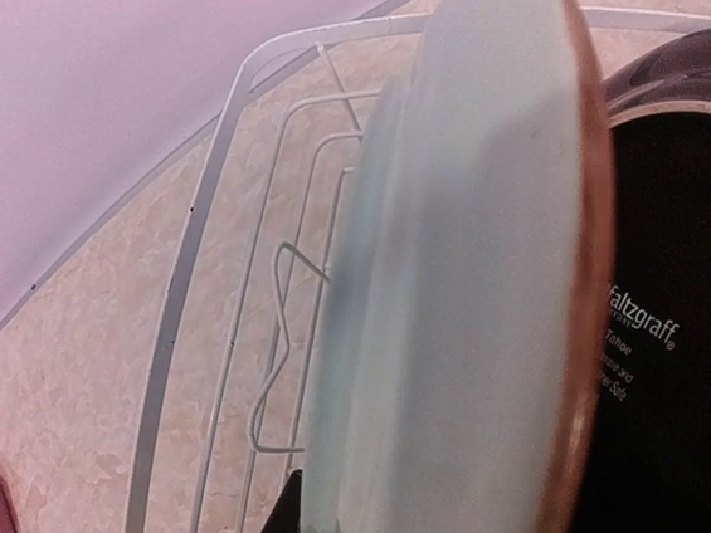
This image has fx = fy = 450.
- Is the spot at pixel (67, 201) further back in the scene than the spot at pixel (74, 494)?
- Yes
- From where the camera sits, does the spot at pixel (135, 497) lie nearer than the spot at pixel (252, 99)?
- Yes
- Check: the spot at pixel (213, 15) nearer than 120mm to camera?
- No
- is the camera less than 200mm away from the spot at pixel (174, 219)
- No
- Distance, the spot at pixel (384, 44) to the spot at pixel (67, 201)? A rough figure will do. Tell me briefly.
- I'd say 320mm.
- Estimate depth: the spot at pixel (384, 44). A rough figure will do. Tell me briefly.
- 330mm, roughly.
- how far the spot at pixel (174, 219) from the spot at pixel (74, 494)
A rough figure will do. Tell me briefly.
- Roughly 235mm.
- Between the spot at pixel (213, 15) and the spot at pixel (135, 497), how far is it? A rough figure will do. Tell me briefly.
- Just about 338mm.
